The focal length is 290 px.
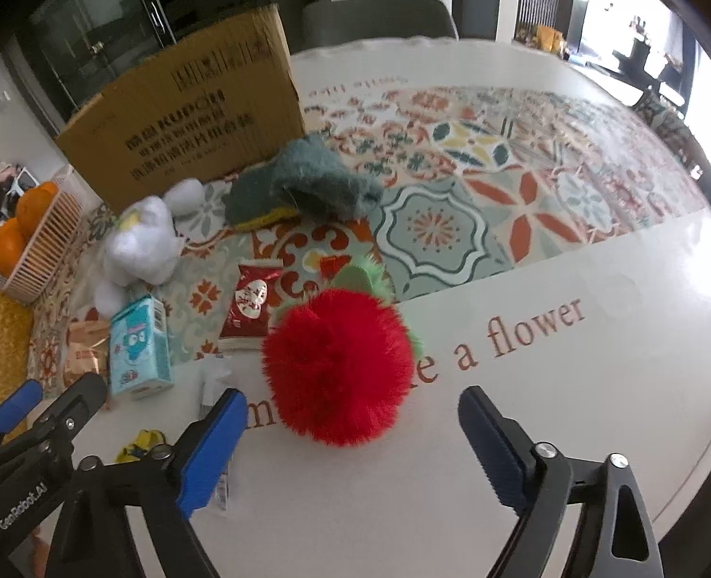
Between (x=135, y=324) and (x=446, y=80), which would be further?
(x=446, y=80)

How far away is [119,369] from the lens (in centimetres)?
15.6

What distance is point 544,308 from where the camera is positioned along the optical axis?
17.6 centimetres

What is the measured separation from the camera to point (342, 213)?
22.3 cm

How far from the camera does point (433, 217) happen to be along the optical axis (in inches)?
8.56

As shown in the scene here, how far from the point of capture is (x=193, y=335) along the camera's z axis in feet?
0.63

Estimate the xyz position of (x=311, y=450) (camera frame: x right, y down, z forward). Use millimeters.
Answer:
(-26, 94, 151)

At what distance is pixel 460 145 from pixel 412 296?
7.09 inches

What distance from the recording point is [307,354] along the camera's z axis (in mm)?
125

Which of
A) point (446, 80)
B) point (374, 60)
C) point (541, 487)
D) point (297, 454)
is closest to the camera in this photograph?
point (541, 487)

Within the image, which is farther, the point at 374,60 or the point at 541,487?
the point at 374,60

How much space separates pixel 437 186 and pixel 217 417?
230mm

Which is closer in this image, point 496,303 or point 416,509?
point 416,509

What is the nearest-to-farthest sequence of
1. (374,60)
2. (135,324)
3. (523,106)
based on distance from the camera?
(135,324) < (523,106) < (374,60)

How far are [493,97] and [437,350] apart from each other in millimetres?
366

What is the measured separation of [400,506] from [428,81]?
18.86 inches

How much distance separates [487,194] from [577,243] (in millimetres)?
91

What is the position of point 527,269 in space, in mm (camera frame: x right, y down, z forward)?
(128, -16, 190)

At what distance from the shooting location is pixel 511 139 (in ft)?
0.86

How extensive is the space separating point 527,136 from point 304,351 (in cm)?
33.7

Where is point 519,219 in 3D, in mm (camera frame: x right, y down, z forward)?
(136, -60, 211)

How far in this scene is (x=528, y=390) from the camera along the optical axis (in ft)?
0.50

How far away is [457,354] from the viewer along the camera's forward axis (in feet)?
0.56
